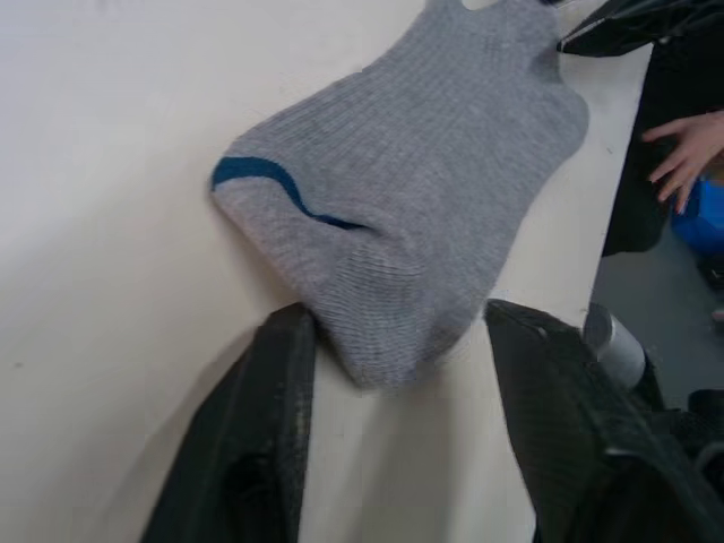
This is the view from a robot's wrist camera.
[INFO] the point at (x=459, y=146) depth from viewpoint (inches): 5.4
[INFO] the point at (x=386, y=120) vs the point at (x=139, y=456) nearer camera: point at (x=139, y=456)
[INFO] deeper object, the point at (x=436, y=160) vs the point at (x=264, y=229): point at (x=436, y=160)
